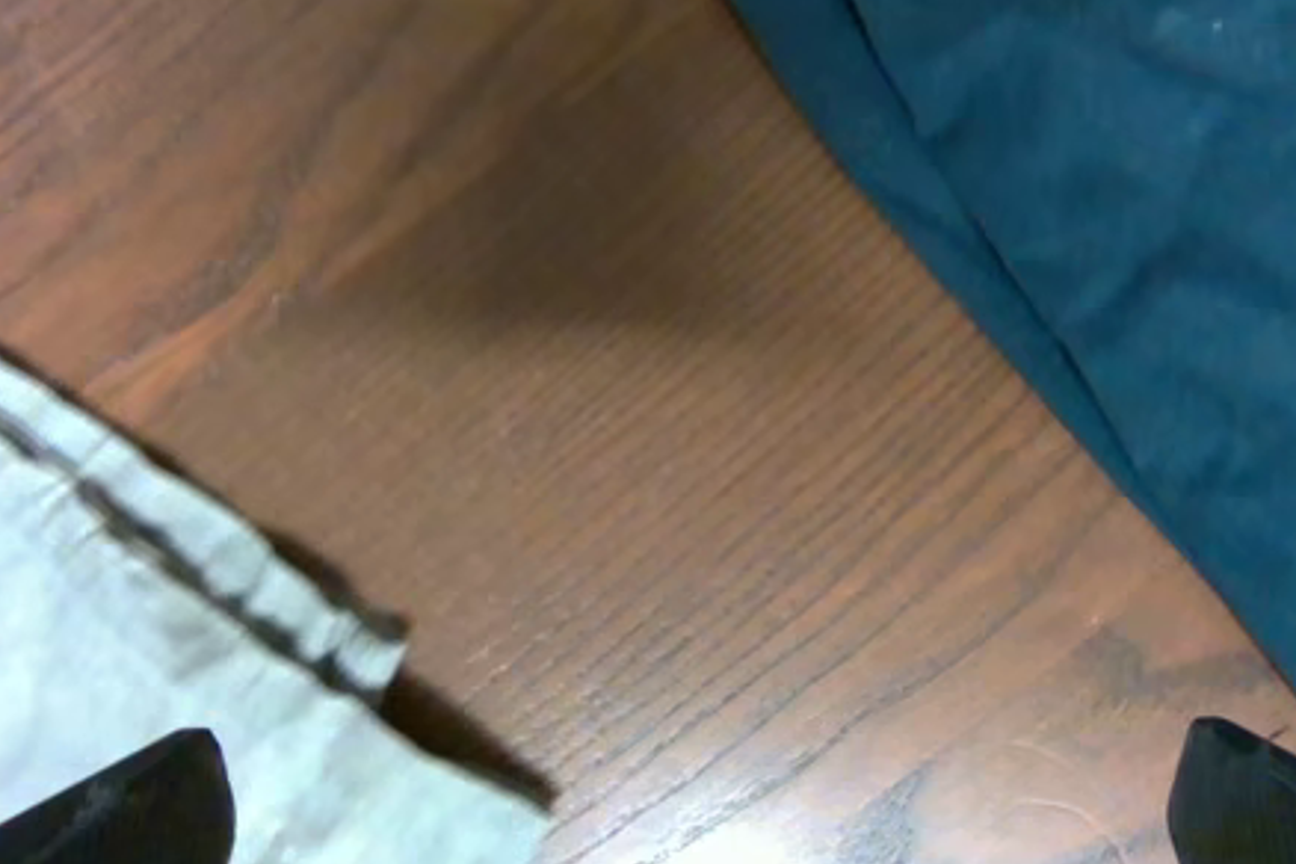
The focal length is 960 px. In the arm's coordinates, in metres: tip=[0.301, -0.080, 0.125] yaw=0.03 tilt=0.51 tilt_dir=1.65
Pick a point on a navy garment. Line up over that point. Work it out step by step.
Navy garment: at (1250, 152)
Where the gripper would land: (711, 647)
Offset right in the image ≈ 0.129 m
Offset up in the image ≈ 0.119 m
Image right, in the arm's axes = (cos(yaw), sin(yaw)) = (cos(0.03), sin(0.03)) = (1.000, 0.030)
Image up, in the arm's axes = (-sin(yaw), cos(yaw)) = (-0.030, 1.000)
Move = offset right × image right + offset up × image up = 0.129 × (1.000, 0.030) + 0.119 × (-0.030, 1.000) = (0.125, 0.123) m
Goal = tip + move = (0.301, -0.080) + (0.125, 0.123) = (0.426, 0.043) m
Distance to move = √(0.125² + 0.123²) = 0.175 m
Lined up before the move (within 0.02 m)? 0.175 ≥ 0.02, so no
